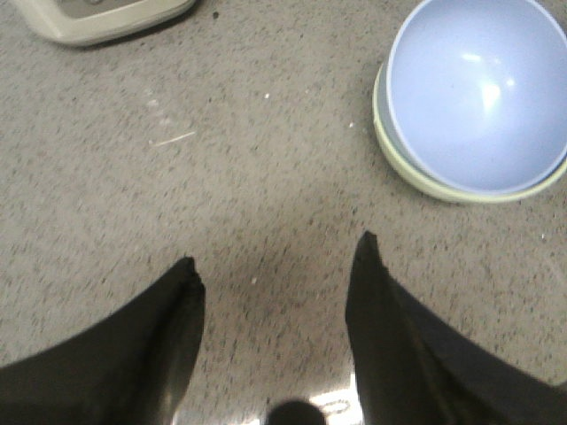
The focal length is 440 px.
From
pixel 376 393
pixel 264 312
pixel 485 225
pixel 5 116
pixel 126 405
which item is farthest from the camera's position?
pixel 5 116

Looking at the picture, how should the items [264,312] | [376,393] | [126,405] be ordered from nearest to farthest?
[126,405], [376,393], [264,312]

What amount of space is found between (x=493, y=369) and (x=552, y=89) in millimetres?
289

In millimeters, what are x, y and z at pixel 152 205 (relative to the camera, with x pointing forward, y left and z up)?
(322, 96, -8)

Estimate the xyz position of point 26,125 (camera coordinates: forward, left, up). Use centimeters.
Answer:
(34.3, 20.0, 5.4)

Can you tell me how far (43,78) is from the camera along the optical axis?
0.356 metres

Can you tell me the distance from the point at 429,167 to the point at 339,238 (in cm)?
8.4

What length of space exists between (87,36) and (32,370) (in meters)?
0.329

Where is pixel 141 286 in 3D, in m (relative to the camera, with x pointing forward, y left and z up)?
(0.304, 0.099, -0.064)

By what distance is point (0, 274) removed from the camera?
306 millimetres

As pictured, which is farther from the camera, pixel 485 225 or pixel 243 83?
pixel 243 83

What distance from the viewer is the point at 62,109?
0.347 metres

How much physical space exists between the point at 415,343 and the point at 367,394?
1.14 inches

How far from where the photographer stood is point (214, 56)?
36.2 cm

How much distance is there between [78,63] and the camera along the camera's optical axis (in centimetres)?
36.0

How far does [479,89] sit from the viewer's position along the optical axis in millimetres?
339

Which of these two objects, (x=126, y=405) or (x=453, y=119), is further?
(x=453, y=119)

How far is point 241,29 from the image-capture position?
1.216 ft

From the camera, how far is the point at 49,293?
0.992ft

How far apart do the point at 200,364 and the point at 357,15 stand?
11.93 inches

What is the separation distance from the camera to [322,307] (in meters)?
0.299

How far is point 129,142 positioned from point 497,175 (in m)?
0.265
